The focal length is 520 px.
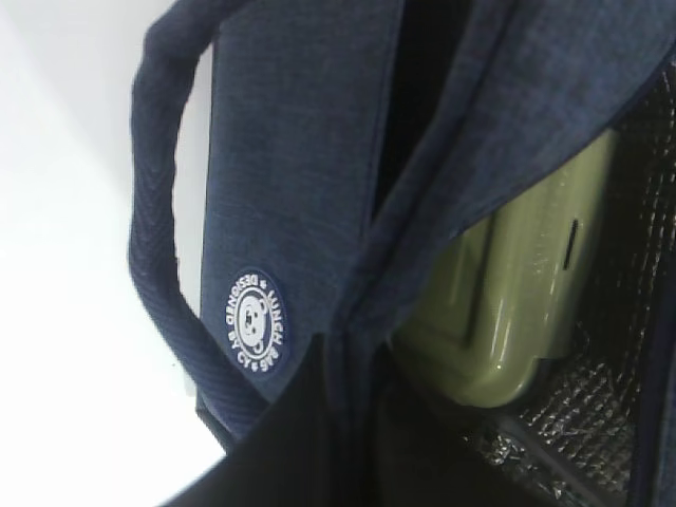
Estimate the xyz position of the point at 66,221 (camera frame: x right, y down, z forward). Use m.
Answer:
(-0.118, -0.006, 0.227)

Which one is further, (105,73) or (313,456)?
(105,73)

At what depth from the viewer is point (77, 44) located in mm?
215

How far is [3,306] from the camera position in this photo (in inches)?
8.83

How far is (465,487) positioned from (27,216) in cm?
21.8

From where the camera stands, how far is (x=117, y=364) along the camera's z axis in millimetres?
249

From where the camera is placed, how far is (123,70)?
224 millimetres

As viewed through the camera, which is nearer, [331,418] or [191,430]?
[331,418]

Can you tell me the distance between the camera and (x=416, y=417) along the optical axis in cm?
8.3

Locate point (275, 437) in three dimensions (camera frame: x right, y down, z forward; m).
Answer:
(-0.009, 0.030, 0.077)

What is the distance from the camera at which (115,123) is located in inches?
8.92

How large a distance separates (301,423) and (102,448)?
218 mm

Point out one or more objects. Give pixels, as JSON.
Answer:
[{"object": "bag", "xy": [286, 160]}, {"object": "lunch box", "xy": [507, 284]}]

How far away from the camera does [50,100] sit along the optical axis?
215 millimetres

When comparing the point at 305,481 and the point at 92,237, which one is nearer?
the point at 305,481

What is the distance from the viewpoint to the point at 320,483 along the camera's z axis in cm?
6.5

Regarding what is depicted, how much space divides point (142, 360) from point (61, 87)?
129 millimetres

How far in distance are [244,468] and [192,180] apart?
19.3 centimetres
